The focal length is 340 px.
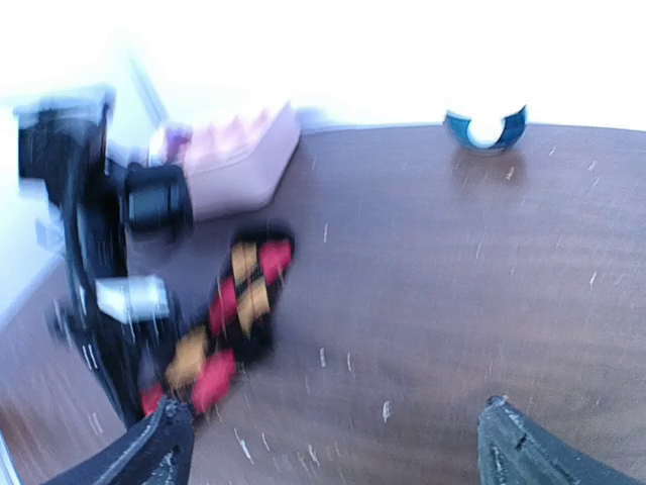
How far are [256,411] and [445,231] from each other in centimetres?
23.2

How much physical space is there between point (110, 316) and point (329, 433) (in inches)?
7.28

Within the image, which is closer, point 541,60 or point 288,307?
point 288,307

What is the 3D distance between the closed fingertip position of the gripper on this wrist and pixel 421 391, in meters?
0.138

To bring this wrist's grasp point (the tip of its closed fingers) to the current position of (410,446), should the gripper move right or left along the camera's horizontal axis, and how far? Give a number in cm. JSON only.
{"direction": "right", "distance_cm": 4.9}

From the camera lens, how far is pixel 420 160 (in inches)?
16.99

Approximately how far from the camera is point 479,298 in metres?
0.248

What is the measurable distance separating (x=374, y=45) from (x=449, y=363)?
0.489 metres

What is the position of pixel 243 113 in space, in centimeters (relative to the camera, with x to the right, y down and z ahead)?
(-15.7, -23.5, 59.5)

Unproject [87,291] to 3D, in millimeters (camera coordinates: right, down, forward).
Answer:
(-186, 39, 218)

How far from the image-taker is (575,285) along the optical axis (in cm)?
22.3

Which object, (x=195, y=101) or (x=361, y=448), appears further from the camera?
(x=195, y=101)

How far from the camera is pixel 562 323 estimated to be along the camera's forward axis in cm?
20.5

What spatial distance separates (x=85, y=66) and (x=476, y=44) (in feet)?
2.751

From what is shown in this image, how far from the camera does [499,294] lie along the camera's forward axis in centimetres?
24.5

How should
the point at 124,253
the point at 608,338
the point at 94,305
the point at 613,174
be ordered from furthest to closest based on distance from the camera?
the point at 613,174 > the point at 124,253 > the point at 94,305 > the point at 608,338

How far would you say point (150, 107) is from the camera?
0.795 metres

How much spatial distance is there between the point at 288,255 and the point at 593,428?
30.7 cm

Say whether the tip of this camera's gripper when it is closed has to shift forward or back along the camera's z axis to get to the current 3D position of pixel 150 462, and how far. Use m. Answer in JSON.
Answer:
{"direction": "back", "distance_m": 0.023}

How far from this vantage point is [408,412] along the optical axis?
0.651 feet

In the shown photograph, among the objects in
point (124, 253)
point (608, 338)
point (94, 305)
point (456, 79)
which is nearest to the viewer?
point (608, 338)

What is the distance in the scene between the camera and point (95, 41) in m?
0.612

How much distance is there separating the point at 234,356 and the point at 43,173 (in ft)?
0.703

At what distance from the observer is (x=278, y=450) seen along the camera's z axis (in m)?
0.201

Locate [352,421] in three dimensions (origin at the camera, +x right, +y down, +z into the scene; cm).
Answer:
(1.6, 12.0, 20.5)

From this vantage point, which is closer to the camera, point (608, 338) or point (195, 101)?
point (608, 338)

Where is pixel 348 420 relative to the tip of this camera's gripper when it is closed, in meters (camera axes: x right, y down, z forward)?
(0.012, 0.065, 0.114)
